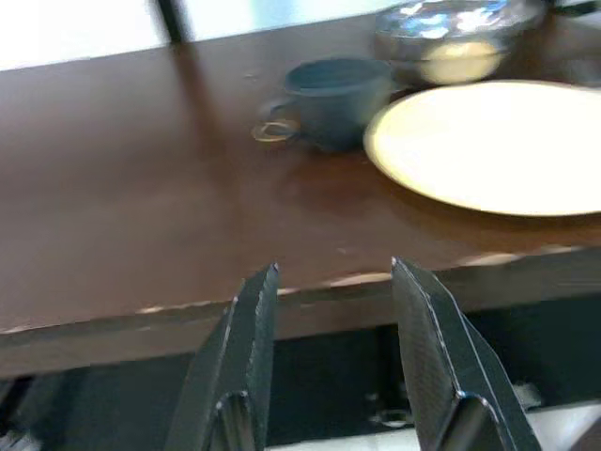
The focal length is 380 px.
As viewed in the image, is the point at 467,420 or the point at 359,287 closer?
the point at 467,420

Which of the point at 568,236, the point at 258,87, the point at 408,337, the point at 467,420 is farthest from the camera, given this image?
the point at 258,87

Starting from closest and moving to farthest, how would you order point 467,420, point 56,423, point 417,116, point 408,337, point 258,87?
point 467,420 → point 408,337 → point 417,116 → point 258,87 → point 56,423

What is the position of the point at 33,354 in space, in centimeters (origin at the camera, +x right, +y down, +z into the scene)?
(-17.7, 8.6, 25.1)

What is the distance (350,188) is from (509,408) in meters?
0.252

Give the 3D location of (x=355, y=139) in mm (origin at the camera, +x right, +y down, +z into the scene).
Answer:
(45, -73, 337)

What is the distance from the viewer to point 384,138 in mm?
320

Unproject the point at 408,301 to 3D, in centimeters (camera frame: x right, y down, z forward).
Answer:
(2.6, 1.9, 9.5)

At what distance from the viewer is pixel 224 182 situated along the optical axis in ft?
1.140

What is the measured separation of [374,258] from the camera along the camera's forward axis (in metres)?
0.245

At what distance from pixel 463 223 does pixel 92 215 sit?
0.306m

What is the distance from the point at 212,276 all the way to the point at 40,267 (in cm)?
14.5

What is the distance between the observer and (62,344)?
0.813ft

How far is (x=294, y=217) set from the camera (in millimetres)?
292

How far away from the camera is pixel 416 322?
3.42 inches

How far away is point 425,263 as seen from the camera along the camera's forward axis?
233mm

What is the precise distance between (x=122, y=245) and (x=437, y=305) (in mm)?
277

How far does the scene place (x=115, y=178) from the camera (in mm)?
387

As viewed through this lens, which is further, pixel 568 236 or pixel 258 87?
pixel 258 87

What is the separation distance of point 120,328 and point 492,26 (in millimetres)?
469

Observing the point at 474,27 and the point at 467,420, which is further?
the point at 474,27

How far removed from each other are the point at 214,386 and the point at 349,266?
18.3 cm

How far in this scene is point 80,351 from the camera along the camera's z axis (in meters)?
0.252
